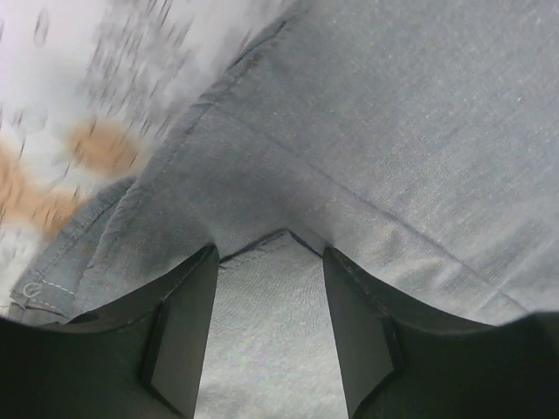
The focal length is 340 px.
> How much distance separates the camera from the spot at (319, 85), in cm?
10.9 cm
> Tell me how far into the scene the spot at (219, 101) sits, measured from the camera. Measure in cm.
11.1 cm
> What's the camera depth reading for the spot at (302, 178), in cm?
12.7 cm
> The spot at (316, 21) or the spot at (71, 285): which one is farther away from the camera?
the spot at (71, 285)
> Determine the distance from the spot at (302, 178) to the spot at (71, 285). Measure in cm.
11.3 cm
